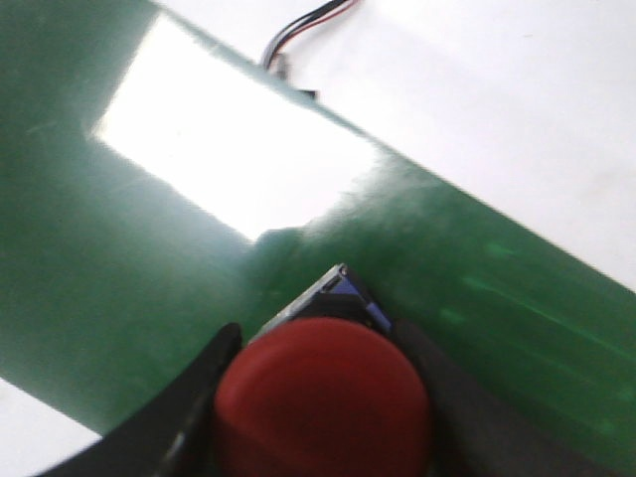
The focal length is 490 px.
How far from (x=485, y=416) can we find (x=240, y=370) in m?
0.038

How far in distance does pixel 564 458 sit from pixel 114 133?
0.175 meters

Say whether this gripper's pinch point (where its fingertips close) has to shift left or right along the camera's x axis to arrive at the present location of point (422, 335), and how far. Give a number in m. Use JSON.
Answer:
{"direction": "right", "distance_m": 0.020}

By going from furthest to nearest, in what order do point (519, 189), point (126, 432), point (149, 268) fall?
1. point (519, 189)
2. point (149, 268)
3. point (126, 432)

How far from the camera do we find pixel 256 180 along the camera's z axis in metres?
0.186

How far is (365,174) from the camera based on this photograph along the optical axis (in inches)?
7.34

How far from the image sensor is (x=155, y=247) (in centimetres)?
18.5

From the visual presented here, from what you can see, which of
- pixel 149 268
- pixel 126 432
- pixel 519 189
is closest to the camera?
pixel 126 432

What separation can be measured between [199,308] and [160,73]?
90 millimetres

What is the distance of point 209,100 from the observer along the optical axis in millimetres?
186

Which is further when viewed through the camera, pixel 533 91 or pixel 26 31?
pixel 533 91

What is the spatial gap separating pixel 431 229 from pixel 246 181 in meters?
0.073

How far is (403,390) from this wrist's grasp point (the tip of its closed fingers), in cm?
4.1

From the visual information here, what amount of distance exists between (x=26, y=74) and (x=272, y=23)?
123 mm

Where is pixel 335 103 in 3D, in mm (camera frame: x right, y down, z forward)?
(11, -65, 259)

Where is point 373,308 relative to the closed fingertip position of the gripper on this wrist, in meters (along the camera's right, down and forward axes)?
(0.015, -0.007, 0.034)

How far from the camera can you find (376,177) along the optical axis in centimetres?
18.6

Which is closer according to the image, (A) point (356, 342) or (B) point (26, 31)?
(A) point (356, 342)

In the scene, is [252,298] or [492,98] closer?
[252,298]

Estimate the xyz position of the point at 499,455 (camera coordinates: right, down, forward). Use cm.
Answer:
(2.4, 3.0, 6.4)

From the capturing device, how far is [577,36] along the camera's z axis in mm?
262

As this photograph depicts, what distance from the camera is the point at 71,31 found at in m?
0.186

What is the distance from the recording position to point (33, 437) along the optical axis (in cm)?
25.1

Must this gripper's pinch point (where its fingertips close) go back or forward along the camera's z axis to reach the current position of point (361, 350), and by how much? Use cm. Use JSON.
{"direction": "back", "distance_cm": 3.8}

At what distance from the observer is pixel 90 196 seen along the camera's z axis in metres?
0.185

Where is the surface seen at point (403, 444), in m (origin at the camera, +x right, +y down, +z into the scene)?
(0.013, 0.033, 0.074)

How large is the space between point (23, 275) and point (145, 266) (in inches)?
1.77
